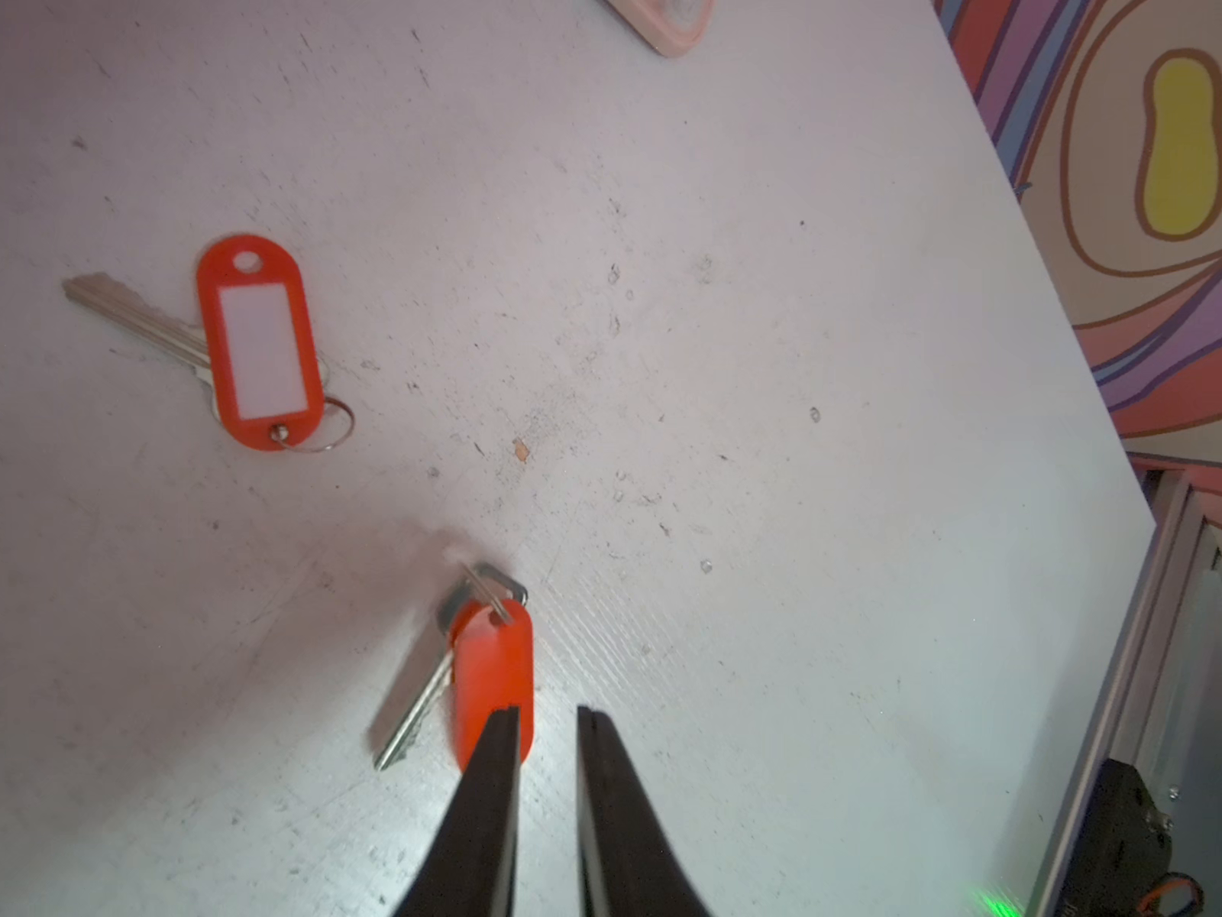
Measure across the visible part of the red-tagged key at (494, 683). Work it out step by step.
True size: about 2.0 cm
Endpoints: (454, 685), (533, 683)
Size in the image = sqrt((533 - 454)^2 + (685 - 683)^2) = 79 px
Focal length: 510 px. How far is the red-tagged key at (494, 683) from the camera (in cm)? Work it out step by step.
Distance from the camera = focal length * true size / size in the image = 510 * 2.0 / 79 = 12.9 cm
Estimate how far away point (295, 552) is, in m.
0.125
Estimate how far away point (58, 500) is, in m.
0.107
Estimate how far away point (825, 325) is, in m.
0.212
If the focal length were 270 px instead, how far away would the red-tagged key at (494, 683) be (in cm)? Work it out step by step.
Distance from the camera = focal length * true size / size in the image = 270 * 2.0 / 79 = 6.8 cm
